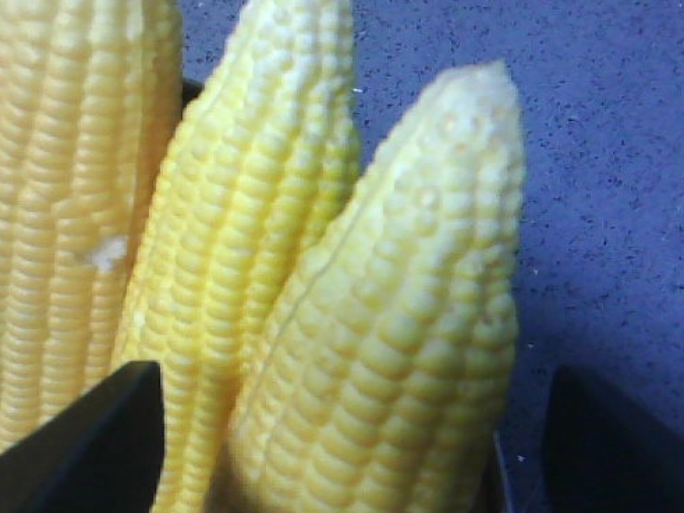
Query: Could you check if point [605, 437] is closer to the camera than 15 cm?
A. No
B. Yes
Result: B.
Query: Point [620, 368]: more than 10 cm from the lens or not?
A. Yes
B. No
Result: A.
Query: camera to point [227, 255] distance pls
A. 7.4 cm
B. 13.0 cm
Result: B.
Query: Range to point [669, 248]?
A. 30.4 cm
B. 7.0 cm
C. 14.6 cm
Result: A.
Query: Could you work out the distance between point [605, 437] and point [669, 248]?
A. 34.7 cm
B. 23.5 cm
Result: B.
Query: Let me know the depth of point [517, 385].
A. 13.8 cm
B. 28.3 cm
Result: B.
